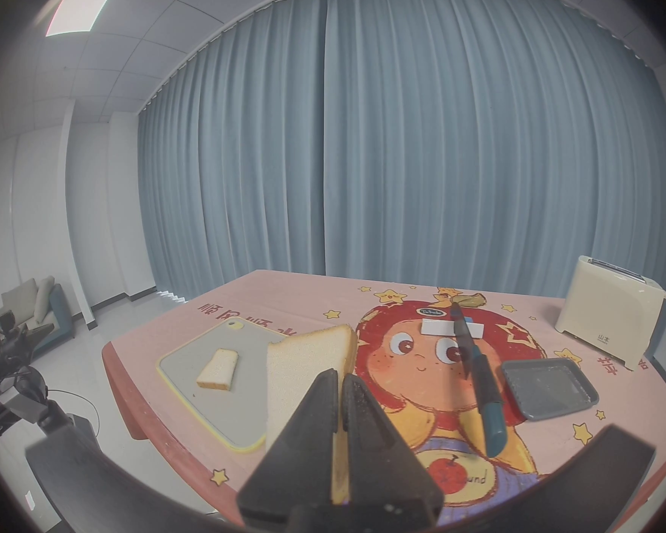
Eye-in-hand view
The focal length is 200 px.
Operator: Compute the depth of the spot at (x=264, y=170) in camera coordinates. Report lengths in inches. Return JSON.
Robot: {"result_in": 47.7}
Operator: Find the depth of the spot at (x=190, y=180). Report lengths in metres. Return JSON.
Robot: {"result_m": 1.537}
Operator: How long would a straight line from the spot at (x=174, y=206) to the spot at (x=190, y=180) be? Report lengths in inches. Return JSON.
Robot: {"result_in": 18.7}
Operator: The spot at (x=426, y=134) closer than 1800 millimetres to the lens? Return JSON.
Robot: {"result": true}
